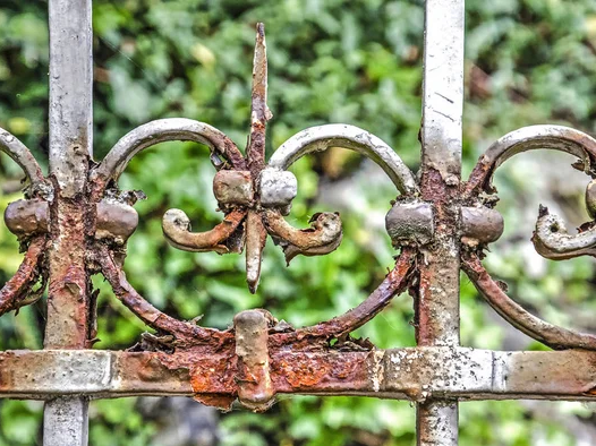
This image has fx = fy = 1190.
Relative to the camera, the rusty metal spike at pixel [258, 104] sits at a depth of 405 millimetres.
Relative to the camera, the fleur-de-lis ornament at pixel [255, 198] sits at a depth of 400 millimetres.
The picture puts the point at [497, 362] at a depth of 402 millimetres.
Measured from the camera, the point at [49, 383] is 399 millimetres away.
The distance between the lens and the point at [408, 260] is 407 millimetres.
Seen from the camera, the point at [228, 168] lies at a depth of 405 millimetres.
